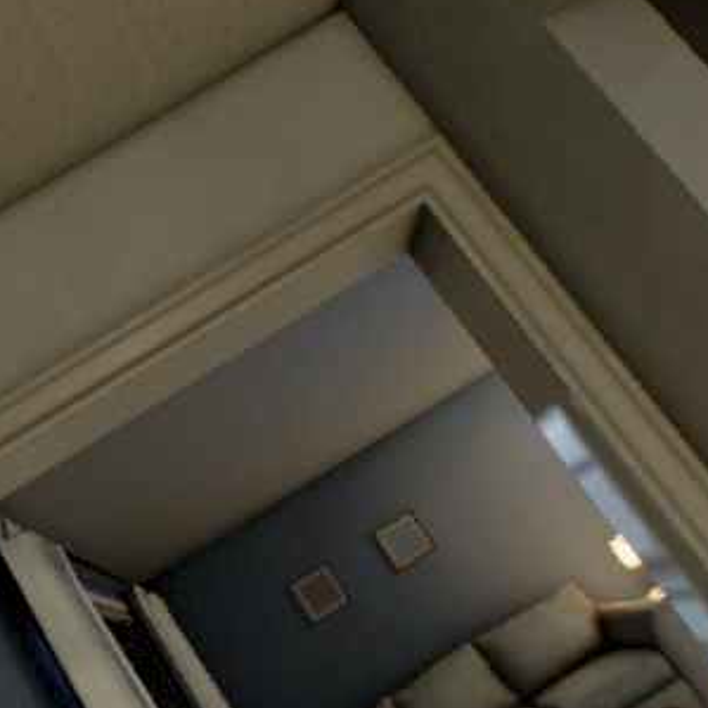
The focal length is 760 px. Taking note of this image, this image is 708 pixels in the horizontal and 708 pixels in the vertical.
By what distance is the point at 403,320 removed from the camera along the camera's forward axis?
3.49 metres

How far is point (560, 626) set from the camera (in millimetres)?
4981

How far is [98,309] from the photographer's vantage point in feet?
4.10

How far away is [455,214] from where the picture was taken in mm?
1352

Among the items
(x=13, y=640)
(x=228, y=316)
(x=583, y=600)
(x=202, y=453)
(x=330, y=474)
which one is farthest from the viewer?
(x=330, y=474)

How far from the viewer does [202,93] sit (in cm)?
142

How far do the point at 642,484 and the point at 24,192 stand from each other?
111 cm

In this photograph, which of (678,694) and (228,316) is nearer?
(228,316)

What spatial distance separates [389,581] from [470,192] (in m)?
4.50

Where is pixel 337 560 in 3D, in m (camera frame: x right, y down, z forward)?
(-0.13, 1.52, 5.46)

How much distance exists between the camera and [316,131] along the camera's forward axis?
1412 millimetres

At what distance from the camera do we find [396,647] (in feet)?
17.3

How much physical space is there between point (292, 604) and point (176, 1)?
4.69 meters

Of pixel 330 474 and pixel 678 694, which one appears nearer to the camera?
pixel 678 694

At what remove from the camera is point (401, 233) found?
1.41 m

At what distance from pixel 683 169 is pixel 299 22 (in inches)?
28.7

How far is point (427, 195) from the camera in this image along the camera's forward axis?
1.36 m

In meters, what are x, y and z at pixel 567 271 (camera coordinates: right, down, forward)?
(0.32, -0.11, 1.31)

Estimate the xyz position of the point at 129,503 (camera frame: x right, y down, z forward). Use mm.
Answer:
(-1014, 668, 3243)

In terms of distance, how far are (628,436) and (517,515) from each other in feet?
15.4

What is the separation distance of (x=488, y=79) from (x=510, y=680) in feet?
14.6

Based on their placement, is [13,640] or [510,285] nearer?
[510,285]

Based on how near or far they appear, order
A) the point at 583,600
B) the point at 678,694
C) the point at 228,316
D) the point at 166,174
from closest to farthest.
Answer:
the point at 228,316, the point at 166,174, the point at 678,694, the point at 583,600
